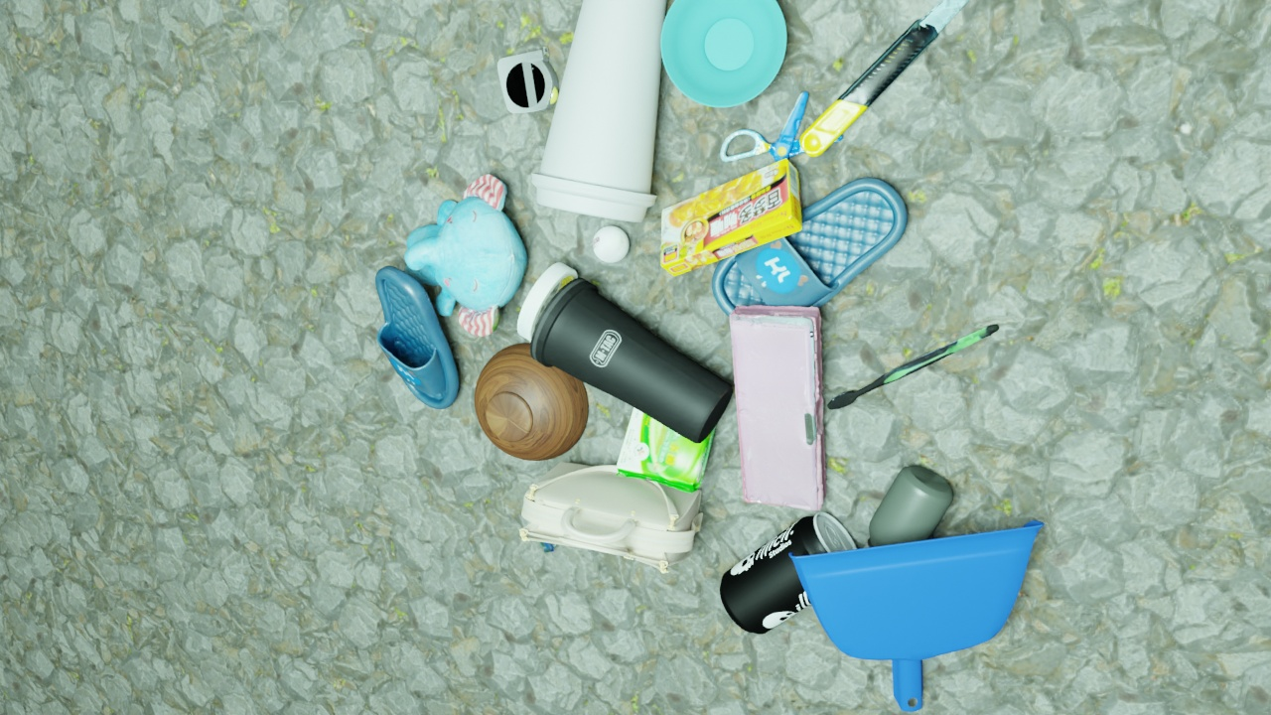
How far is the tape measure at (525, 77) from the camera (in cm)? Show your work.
Edge pixels: (521, 53), (534, 112)
Real size parallel to the image plane ≈ 6.7 cm
Apparent size = sqrt((534 - 521)^2 + (112 - 53)^2) = 60 px
Focal length ≈ 910 px
Distance from the camera = focal length * real size / apparent size = 910 * 6.7 / 60 = 101.6 cm
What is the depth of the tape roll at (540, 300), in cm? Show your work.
Edge pixels: (569, 266), (518, 334)
Real size parallel to the image plane ≈ 9.5 cm
Apparent size = sqrt((569 - 518)^2 + (334 - 266)^2) = 85 px
Distance from the camera = focal length * real size / apparent size = 910 * 9.5 / 85 = 101.7 cm
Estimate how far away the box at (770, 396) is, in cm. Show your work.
Edge pixels: (772, 305), (781, 506)
Real size parallel to the image plane ≈ 21.2 cm
Apparent size = sqrt((781 - 772)^2 + (506 - 305)^2) = 201 px
Distance from the camera = focal length * real size / apparent size = 910 * 21.2 / 201 = 96.0 cm
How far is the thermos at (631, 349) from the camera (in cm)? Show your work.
Edge pixels: (544, 306), (722, 416)
Real size parallel to the image plane ≈ 22.6 cm
Apparent size = sqrt((722 - 544)^2 + (416 - 306)^2) = 209 px
Distance from the camera = focal length * real size / apparent size = 910 * 22.6 / 209 = 98.4 cm
